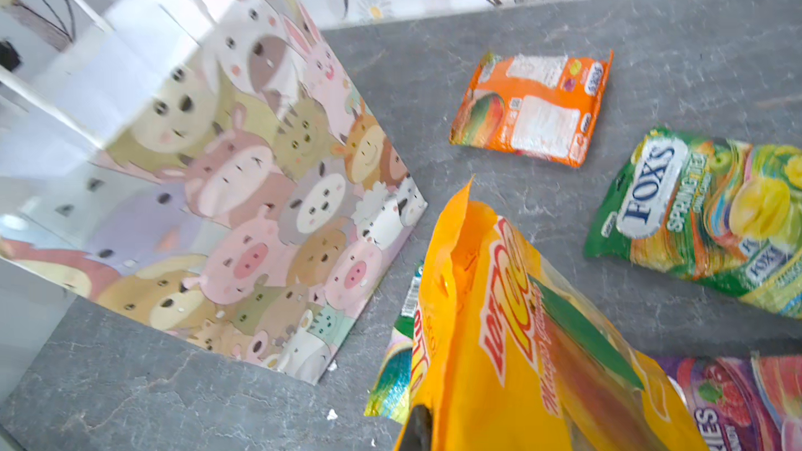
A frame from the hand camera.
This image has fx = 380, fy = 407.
Can you tell me which is farther away, the orange snack packet located at <534, 98> or the bag located at <723, 213>?
Answer:
The orange snack packet.
How wide is the orange snack packet located at <534, 98> from the gripper's point of view, in cm?
Answer:
14.9 cm.
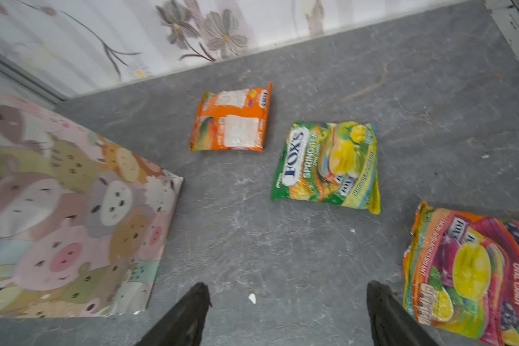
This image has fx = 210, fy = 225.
Can you tell me which is farther away, the orange snack packet located at <231, 118> or the bag located at <488, 268>?
Answer:
The orange snack packet.
How wide is the green packet located at <327, 167> from the gripper's point of view, in cm?
Answer:
14.3 cm.
